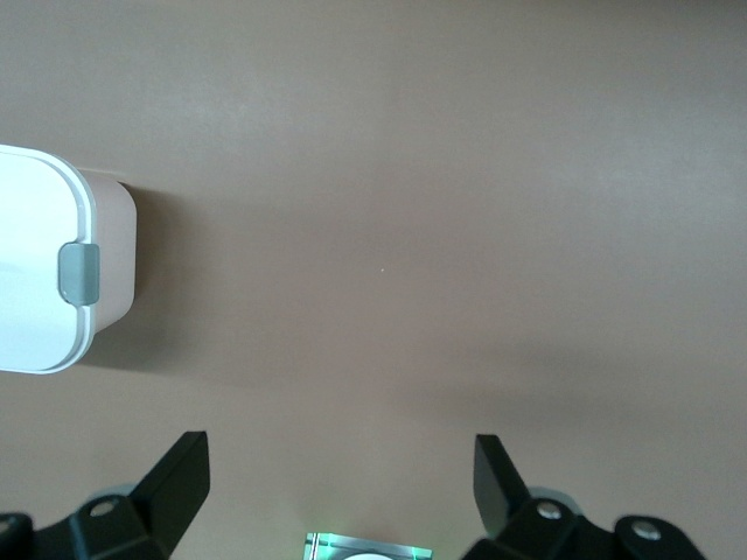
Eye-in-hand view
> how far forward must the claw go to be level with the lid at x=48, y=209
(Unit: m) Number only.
0.301
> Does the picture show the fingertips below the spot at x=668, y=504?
no
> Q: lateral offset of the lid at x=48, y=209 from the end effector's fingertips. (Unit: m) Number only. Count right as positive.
-0.316
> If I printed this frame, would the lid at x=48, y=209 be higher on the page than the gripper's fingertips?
yes
